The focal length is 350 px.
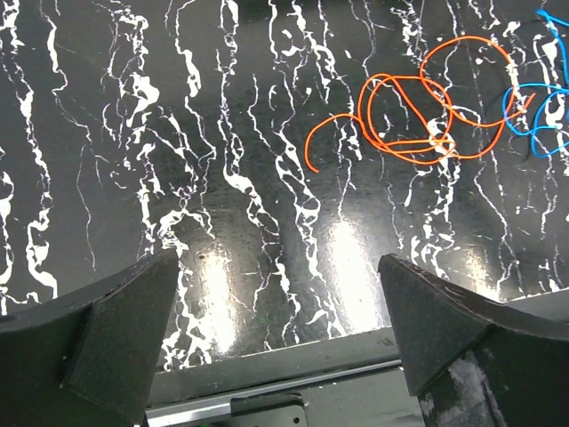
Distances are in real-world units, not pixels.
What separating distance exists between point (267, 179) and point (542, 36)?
0.339m

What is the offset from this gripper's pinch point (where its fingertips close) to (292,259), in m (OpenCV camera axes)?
(0.008, 0.024, 0.205)

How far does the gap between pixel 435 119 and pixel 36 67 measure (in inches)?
16.86

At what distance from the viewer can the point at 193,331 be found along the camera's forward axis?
348 mm

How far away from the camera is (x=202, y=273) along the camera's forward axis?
35.2 centimetres

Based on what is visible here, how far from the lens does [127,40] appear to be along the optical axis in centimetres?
36.8

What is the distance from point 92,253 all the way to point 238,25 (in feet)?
0.936

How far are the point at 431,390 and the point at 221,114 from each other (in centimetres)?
32.6

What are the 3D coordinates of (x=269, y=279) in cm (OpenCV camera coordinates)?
(-1.6, 6.4, 35.2)

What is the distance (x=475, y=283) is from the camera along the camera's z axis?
0.355 metres

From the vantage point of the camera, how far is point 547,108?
369 mm

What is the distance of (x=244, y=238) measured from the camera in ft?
1.164

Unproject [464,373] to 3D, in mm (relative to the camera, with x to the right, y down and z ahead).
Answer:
(44, 39, 84)

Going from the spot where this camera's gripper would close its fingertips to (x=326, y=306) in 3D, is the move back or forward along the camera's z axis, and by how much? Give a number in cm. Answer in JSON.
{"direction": "forward", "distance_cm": 20.2}

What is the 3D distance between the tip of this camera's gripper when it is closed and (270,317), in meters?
0.217

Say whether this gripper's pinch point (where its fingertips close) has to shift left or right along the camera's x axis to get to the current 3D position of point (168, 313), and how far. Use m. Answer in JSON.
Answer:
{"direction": "left", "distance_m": 0.044}

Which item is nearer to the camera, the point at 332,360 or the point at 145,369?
the point at 145,369

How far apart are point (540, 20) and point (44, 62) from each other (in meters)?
0.538

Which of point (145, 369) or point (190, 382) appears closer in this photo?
point (145, 369)

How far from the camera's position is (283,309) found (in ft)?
1.150

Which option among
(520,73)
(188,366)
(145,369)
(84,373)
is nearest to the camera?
(84,373)

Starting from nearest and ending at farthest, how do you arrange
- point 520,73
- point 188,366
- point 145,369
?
point 145,369
point 188,366
point 520,73

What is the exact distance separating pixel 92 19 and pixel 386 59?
319 millimetres

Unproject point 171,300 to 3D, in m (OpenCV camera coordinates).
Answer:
(-0.046, 0.033, 0.138)

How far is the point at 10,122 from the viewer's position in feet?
1.181

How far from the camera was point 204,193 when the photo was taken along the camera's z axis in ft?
1.173
